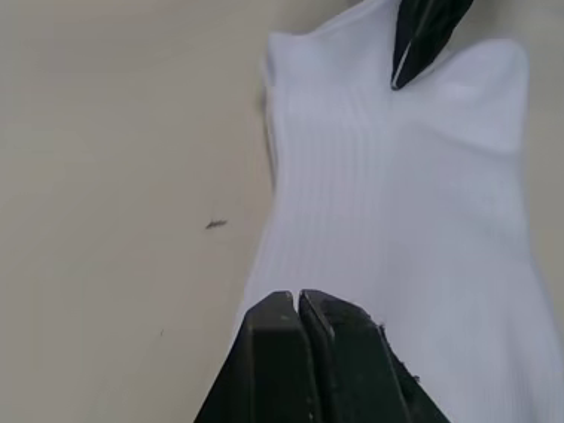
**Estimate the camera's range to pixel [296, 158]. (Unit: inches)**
8.0 in

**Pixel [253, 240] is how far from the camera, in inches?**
7.8 in

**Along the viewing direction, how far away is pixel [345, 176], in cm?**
19.6 cm

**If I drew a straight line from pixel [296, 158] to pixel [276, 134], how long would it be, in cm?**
1.5 cm

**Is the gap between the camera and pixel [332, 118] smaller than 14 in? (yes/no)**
yes

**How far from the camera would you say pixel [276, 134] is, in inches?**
8.4 in

